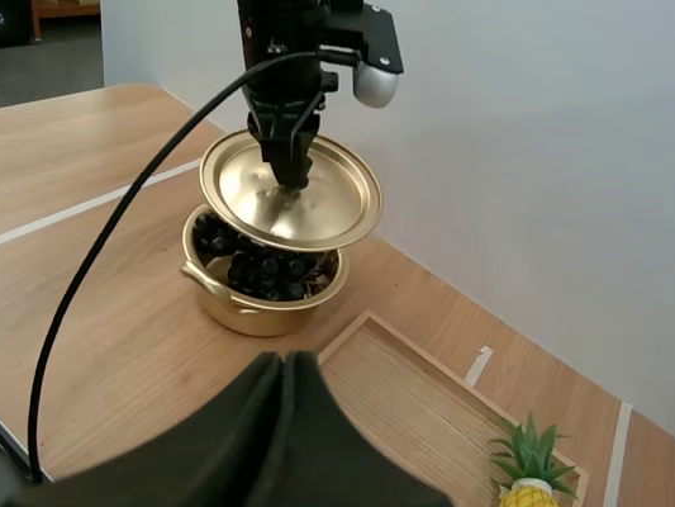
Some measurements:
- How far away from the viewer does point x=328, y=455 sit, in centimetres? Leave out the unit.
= 6.8
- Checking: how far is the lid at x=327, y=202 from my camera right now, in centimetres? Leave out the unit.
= 44.2
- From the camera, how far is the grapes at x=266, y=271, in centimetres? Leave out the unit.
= 49.0
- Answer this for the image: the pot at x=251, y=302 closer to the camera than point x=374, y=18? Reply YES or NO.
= NO
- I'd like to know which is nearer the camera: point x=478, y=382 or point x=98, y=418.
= point x=98, y=418
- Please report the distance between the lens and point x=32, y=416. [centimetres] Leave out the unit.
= 34.8
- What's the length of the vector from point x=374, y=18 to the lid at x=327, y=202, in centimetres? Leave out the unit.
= 16.2
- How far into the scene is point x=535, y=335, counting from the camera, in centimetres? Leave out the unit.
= 59.7
